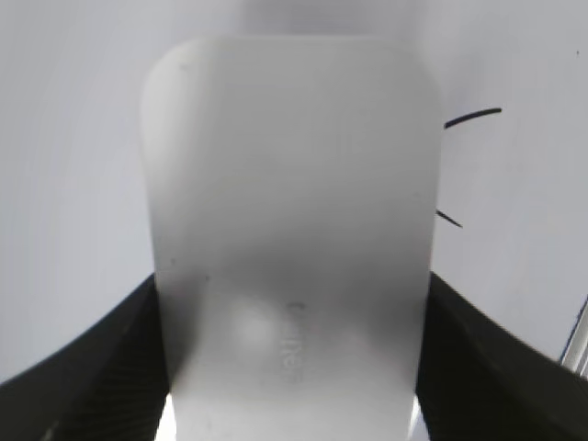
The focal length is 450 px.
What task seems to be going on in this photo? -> Wiping marks off a whiteboard
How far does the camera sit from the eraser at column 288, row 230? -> Approx. 3.9 inches.
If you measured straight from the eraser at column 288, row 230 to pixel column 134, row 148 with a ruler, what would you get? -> Approx. 6.5 inches.
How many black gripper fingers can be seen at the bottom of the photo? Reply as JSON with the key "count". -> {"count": 2}
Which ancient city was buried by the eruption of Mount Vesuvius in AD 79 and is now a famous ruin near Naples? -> The city was Pompeii.
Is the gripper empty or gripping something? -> It is gripping a pale, rounded block.
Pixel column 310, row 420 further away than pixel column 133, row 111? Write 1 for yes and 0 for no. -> 0
